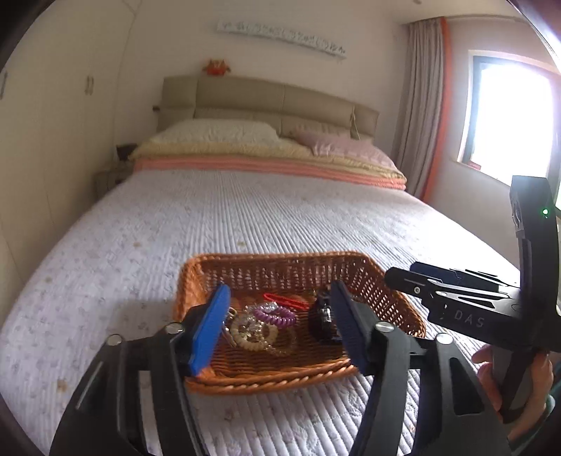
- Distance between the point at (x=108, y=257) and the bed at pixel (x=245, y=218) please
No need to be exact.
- In the real scene, the point at (x=108, y=257) and the bed at pixel (x=245, y=218) are separated by 35 centimetres, point to point.
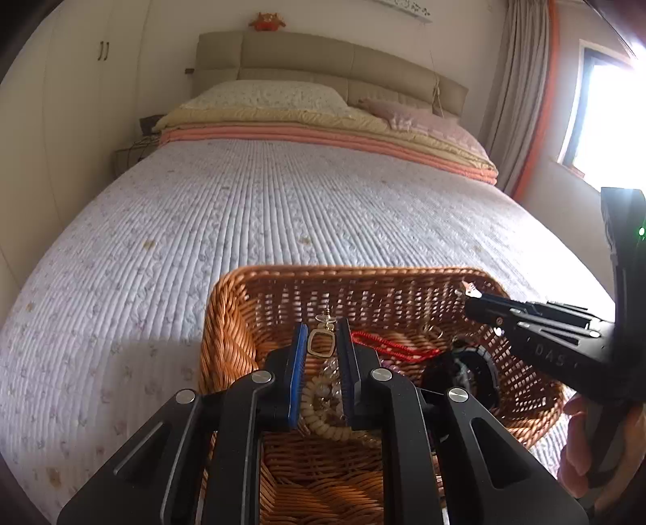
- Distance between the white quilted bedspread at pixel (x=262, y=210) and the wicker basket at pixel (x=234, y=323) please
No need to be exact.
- In the real scene, the white quilted bedspread at pixel (x=262, y=210) and the wicker basket at pixel (x=234, y=323) are separated by 27 centimetres, point to point.
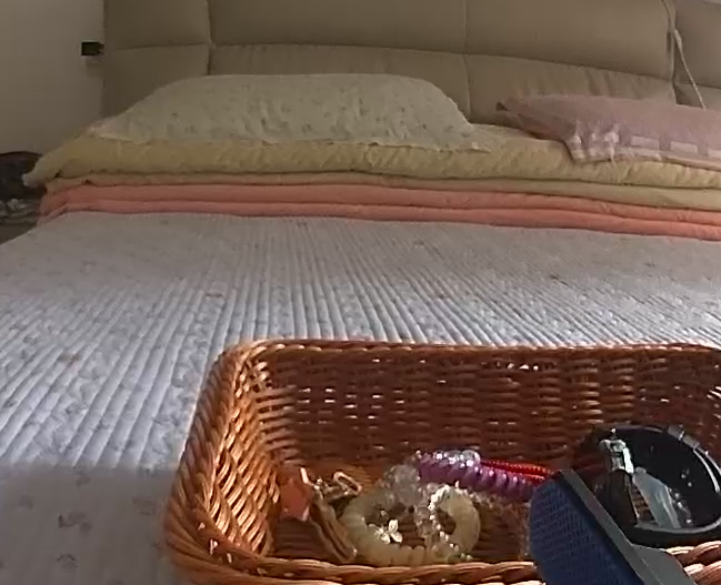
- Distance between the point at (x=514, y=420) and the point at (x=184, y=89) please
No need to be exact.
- In the real scene, the point at (x=514, y=420) and the point at (x=184, y=89) are separated by 117 centimetres, point to point.
